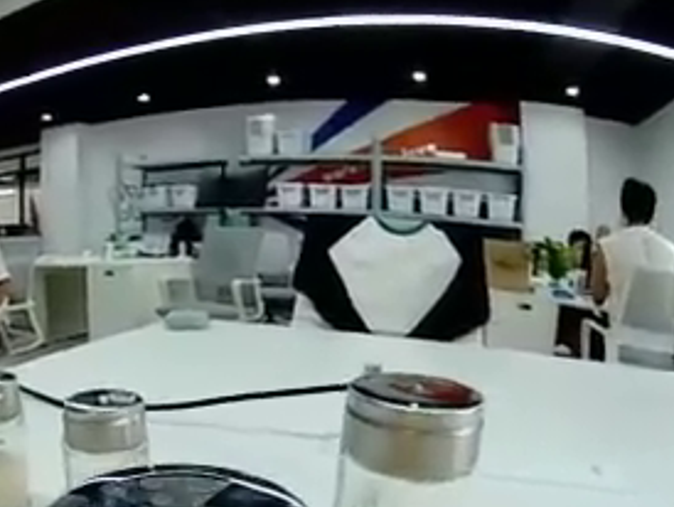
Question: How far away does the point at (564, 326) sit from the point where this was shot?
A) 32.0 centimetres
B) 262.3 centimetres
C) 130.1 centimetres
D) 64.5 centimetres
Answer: B)

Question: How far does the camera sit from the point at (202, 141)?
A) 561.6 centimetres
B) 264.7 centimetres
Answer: A)

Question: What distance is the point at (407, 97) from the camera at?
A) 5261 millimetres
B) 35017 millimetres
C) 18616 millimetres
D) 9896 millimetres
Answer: A)

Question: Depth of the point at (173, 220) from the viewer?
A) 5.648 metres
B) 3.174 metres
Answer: A)

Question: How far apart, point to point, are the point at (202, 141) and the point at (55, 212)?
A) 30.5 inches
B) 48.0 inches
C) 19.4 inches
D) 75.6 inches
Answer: D)

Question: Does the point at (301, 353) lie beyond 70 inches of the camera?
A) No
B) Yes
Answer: A)

